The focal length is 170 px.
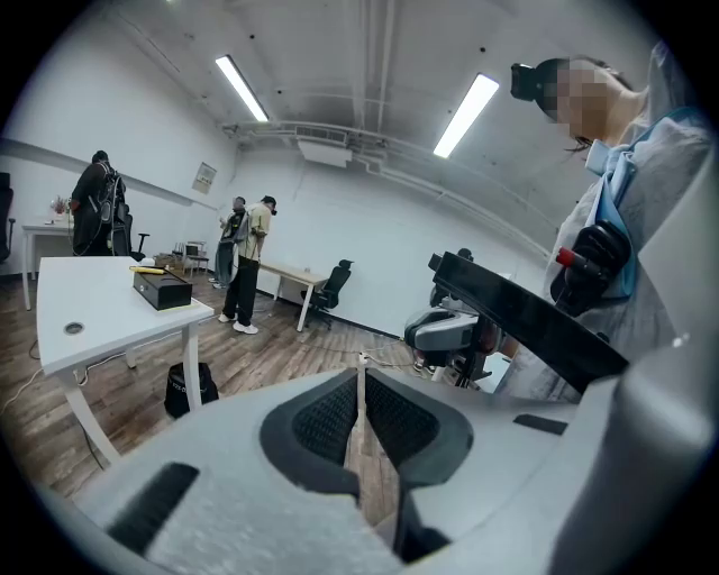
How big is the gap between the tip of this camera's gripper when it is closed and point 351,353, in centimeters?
200.9

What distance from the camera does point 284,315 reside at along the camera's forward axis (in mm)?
2367

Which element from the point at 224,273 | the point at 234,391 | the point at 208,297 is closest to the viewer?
the point at 234,391

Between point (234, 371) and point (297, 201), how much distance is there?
2735 mm

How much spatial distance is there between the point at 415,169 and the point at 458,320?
3123mm

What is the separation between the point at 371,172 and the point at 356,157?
0.318 m

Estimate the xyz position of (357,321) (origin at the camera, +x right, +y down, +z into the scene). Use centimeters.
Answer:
(-5.7, 61.1, 287.9)

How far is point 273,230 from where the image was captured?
9.069 feet

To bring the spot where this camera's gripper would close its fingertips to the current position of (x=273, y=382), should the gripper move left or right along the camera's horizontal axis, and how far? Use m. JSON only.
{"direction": "left", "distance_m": 0.685}

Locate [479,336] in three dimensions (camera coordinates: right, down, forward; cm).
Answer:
(13.4, 5.7, 16.7)

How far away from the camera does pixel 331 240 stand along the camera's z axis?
2.777m

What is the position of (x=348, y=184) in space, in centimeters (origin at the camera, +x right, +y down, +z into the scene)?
(-21.3, -176.3, 267.8)

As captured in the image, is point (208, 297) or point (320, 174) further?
point (320, 174)

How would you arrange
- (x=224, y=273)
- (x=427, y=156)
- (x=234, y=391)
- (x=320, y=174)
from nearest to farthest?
(x=234, y=391) < (x=224, y=273) < (x=427, y=156) < (x=320, y=174)

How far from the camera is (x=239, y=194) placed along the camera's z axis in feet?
8.829

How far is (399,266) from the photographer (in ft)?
9.155

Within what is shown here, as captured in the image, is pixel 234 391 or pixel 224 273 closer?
pixel 234 391

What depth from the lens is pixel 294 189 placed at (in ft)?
8.855

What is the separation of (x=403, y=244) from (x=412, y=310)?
114.5 centimetres

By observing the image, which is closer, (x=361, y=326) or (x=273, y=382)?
(x=273, y=382)

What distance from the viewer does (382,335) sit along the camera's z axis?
287.3cm

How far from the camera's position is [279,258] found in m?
2.806

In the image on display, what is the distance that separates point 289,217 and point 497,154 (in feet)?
11.636

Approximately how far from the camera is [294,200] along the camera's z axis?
2719 mm

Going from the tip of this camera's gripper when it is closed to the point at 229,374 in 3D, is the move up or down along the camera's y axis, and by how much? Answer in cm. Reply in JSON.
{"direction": "down", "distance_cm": 61.0}

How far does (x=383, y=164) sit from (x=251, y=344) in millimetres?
2919

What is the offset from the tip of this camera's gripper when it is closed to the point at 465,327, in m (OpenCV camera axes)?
(0.107, -0.008, 0.057)
